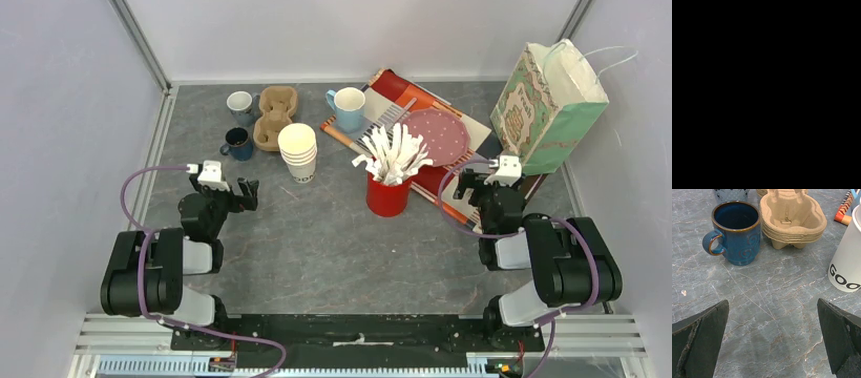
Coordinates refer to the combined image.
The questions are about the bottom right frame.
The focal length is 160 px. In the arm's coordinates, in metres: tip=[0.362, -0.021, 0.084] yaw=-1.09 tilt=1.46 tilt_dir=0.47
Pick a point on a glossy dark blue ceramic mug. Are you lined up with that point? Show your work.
Glossy dark blue ceramic mug: at (735, 230)
Where the gripper would land, going straight down: (769, 327)
Error right in the picture ≈ -0.046 m
Error up in the picture ≈ 0.089 m
Picture right, in the arm's axes = (cos(yaw), sin(yaw)) = (cos(-1.09), sin(-1.09)) = (0.462, -0.887)
Picture up, in the arm's axes = (-sin(yaw), cos(yaw)) = (0.887, 0.462)
Move = error right × picture right + error up × picture up = -0.046 × (0.462, -0.887) + 0.089 × (0.887, 0.462) = (0.058, 0.082) m
Target = tip + move = (0.362, -0.021) + (0.058, 0.082) = (0.420, 0.061) m
Length of the move = √(0.058² + 0.082²) = 0.100 m
Lined up (within 0.02 m)? 0.100 ≥ 0.02, so no
